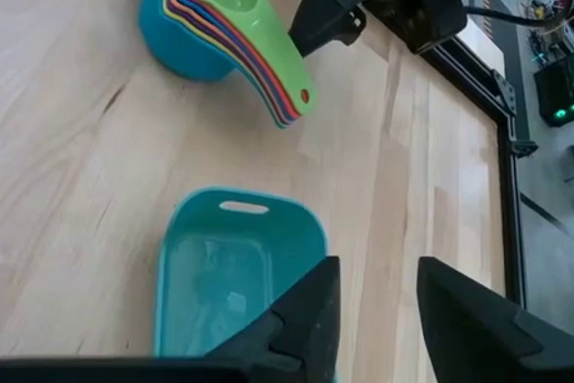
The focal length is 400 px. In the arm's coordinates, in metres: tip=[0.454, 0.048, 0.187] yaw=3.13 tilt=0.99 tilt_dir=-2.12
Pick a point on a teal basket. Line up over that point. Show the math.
Teal basket: pixel (245, 243)
Where the gripper would land: (165, 348)
Gap right in the image ≈ 0.043 m
Gap up in the image ≈ 0.079 m
Image right, in the arm's axes = (cos(yaw), sin(yaw)) = (cos(3.13), sin(3.13)) = (-1.000, 0.012)
Image up, in the arm's axes = (-sin(yaw), cos(yaw)) = (-0.012, -1.000)
Move = gap right × image right + gap up × image up = 0.043 × (-1.000, 0.012) + 0.079 × (-0.012, -1.000) = (-0.044, -0.078) m
Goal = tip + move = (0.454, 0.048) + (-0.044, -0.078) = (0.410, -0.030) m
Distance to move = √((-0.044)² + (-0.078)²) = 0.090 m
Lined up to begin with (within 0.02 m)? 0.090 ≥ 0.02, so no
